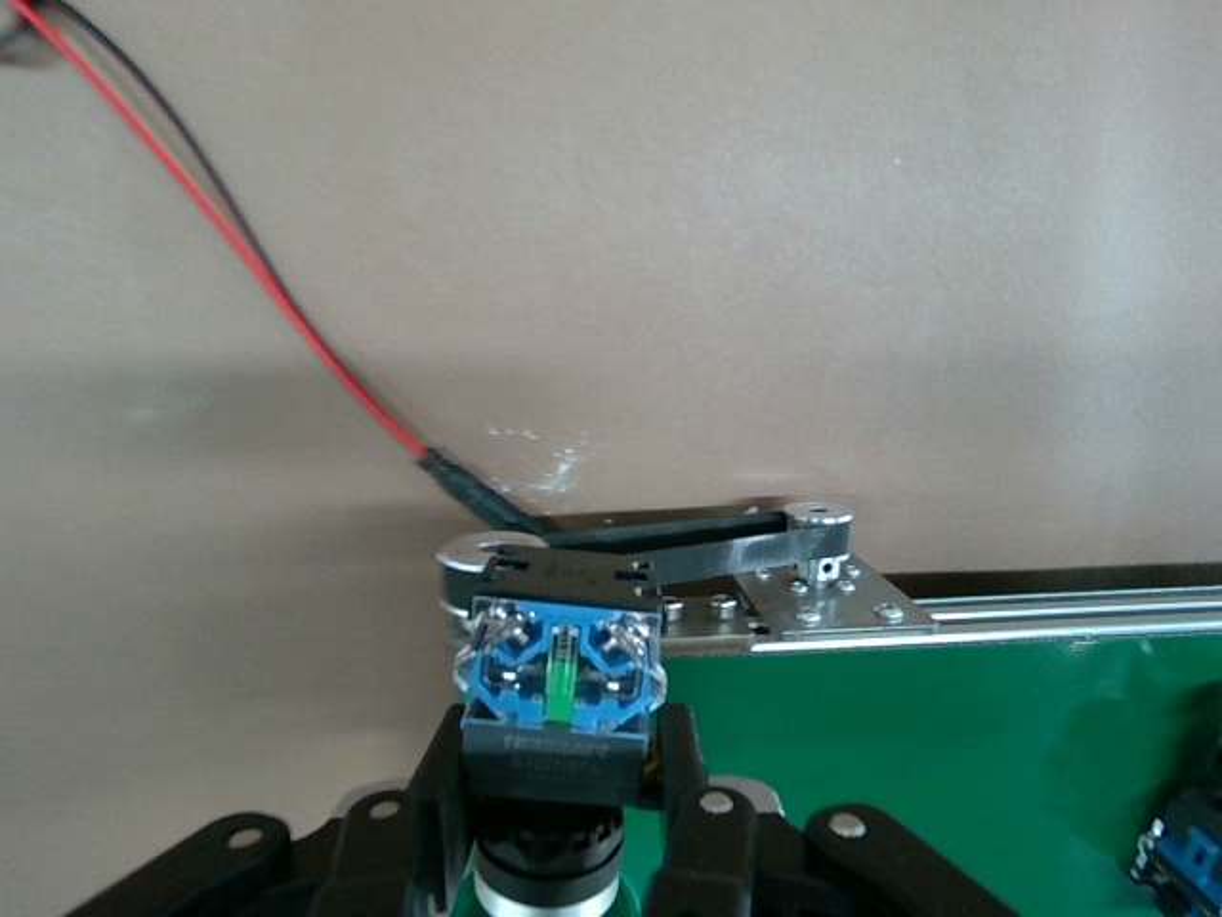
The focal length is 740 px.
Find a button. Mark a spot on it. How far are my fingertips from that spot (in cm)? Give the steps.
Where the fingertips would meet: pixel (571, 746), depth ≈ 16.4 cm
Button: pixel (558, 671), depth ≈ 12.8 cm
Ahead = object depth - fingertip depth = 12.8 - 16.4 = -3.6 cm
Right of the fingertips ≈ 0.0 cm
Down from the fingertips ≈ -2.7 cm
Total distance = √(ahead² + right² + down²) = √((-3.6)² + 0.0² + (-2.7)²) = 4.5 cm
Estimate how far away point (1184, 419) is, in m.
0.276
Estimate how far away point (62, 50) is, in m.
0.206
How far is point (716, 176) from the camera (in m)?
0.237
